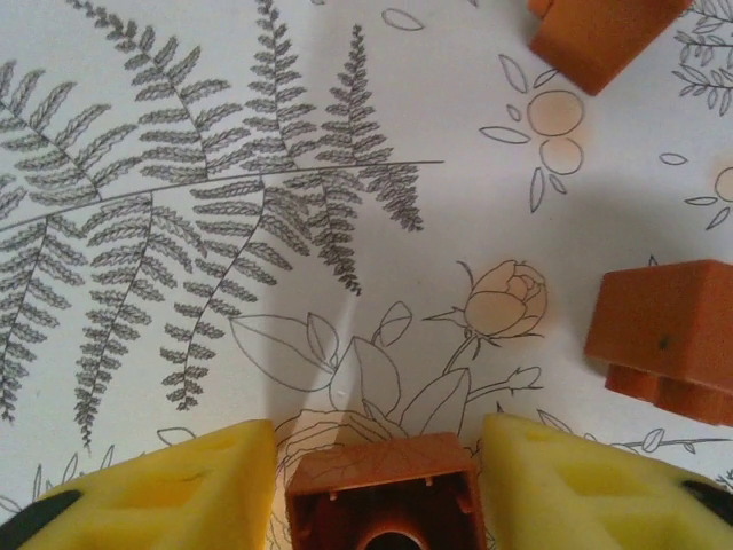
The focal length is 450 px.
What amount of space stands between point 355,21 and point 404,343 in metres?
0.075

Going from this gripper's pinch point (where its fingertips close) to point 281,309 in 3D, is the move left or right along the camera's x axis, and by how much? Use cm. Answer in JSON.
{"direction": "left", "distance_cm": 2.1}

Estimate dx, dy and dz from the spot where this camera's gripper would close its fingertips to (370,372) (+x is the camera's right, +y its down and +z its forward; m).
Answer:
(-0.002, -0.013, 0.004)

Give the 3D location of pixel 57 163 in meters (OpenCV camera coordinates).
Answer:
(-0.072, -0.026, 0.101)

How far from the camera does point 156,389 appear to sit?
9.7 cm

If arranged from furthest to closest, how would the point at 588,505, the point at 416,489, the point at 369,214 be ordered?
1. the point at 369,214
2. the point at 416,489
3. the point at 588,505

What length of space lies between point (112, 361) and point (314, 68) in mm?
80

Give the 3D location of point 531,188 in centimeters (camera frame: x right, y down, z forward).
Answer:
(3.6, -2.0, 10.0)

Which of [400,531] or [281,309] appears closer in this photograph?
[400,531]

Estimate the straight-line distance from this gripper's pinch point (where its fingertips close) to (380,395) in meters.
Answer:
0.009

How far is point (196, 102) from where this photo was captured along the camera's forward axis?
102 mm

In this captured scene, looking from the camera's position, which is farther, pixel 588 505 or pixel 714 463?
pixel 714 463

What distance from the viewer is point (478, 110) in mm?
101

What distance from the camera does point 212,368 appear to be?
0.098m

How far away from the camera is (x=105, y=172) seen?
0.331ft

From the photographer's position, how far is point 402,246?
9.9cm

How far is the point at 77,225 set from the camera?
10.0 cm

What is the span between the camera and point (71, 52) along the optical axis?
0.337 ft

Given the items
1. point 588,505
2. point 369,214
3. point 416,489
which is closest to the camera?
point 588,505

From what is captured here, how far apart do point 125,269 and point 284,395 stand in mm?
45

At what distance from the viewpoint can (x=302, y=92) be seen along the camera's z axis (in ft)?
0.334

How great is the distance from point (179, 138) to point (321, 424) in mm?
72

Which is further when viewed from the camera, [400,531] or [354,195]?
[354,195]

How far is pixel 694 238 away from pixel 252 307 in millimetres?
100

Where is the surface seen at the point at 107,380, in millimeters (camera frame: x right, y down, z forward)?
(-58, 23, 98)

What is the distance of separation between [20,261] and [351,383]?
7.9 cm
